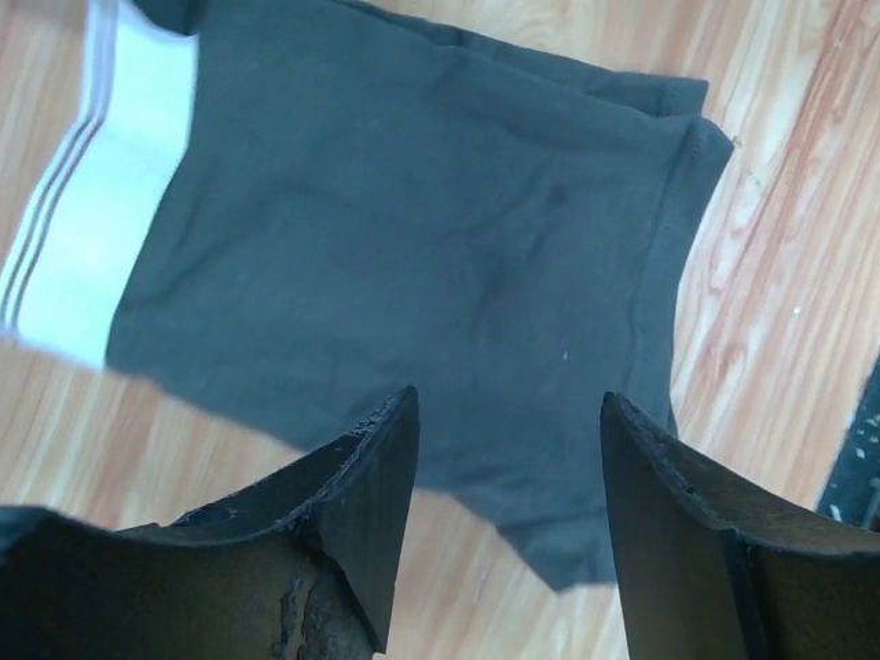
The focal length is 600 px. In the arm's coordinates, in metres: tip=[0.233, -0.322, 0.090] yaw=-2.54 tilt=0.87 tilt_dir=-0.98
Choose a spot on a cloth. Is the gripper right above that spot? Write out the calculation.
Cloth: pixel (413, 216)
Spot straight below the gripper: (506, 378)
Error right in the image ~ -0.036 m
Error up in the image ~ 0.060 m
Image right, in the arm's axes = (cos(yaw), sin(yaw)) = (cos(-2.54), sin(-2.54)) = (-0.824, -0.566)
Image up, in the arm's axes = (-sin(yaw), cos(yaw)) = (0.566, -0.824)
Move = error right * image right + error up * image up = -0.036 * (-0.824, -0.566) + 0.060 * (0.566, -0.824) = (0.064, -0.029) m
Goal = tip + move = (0.233, -0.322) + (0.064, -0.029) = (0.297, -0.351) m
Length of the move = sqrt(0.064**2 + (-0.029)**2) = 0.070 m
Lined up (within 0.02 m)? 0.070 >= 0.02, so no
